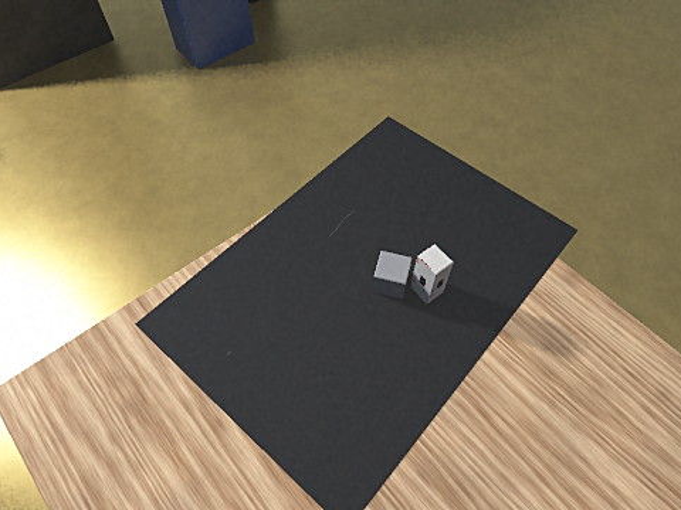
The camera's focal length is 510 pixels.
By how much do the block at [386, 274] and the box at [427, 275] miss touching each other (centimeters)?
0.5
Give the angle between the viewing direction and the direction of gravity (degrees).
33
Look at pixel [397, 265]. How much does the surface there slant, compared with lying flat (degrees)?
0
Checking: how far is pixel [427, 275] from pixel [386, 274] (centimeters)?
4.1
